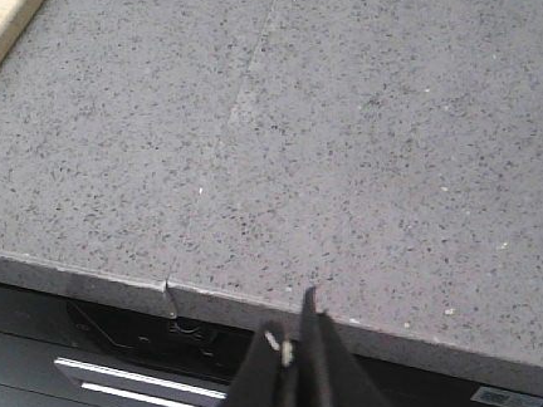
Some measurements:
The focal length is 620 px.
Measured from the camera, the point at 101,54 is 40.4 cm away.
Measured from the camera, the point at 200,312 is 32.7 cm away.
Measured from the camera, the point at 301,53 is 39.9 cm away.
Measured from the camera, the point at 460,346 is 29.1 cm away.
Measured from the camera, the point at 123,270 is 31.9 cm away.
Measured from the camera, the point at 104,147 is 36.2 cm away.
